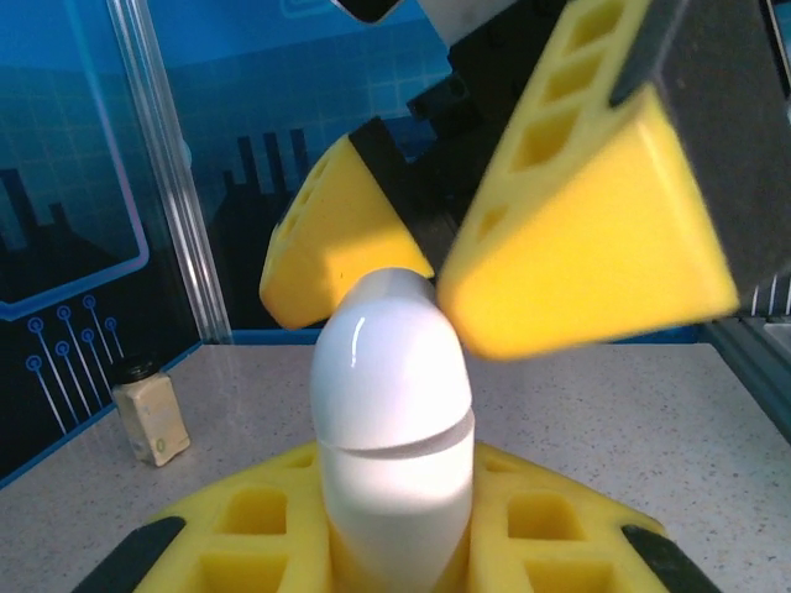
| the small jar length | 11 cm |
| lens-to-small jar distance | 45 cm |
| distant one of the charging case, the speckled table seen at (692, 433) | the speckled table |
